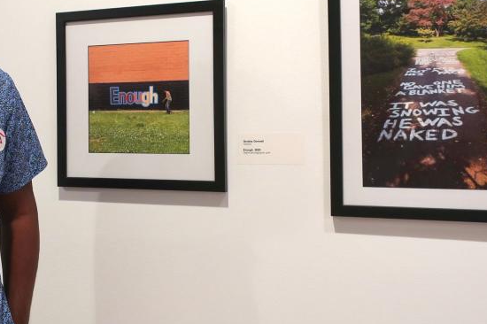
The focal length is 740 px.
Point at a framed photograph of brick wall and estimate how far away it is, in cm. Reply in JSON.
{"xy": [142, 97], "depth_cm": 166.9}
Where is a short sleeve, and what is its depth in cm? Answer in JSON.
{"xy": [19, 146], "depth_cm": 136.5}
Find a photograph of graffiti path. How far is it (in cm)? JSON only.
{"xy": [433, 88], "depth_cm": 145.4}
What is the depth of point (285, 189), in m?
1.555
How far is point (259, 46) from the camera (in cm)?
158.1
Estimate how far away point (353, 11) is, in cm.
150.1
